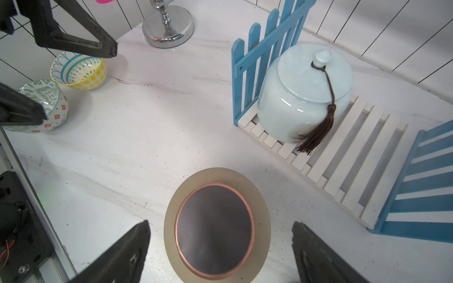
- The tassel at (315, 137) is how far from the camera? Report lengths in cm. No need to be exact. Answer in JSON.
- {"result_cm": 23}
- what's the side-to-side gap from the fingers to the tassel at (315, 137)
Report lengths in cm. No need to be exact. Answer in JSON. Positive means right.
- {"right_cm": 14}
